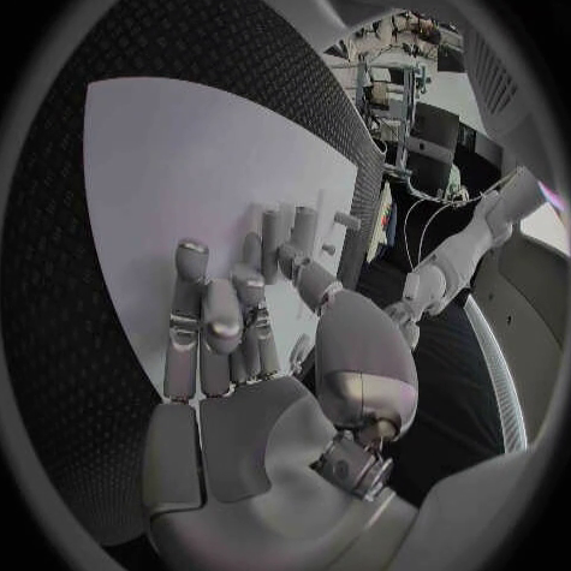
which nearer the white board @ (178, 177) or the surface at (212, 263):
white board @ (178, 177)
distance from camera to the surface at (162, 179) (mm):
67
the surface at (188, 207) depth from viewpoint (mm):
85
the surface at (315, 200) to the surface at (166, 172) depth separation (mm):
126
sensor-to-surface at (345, 113) distance (mm):
192
the surface at (254, 194) depth value (mm):
122
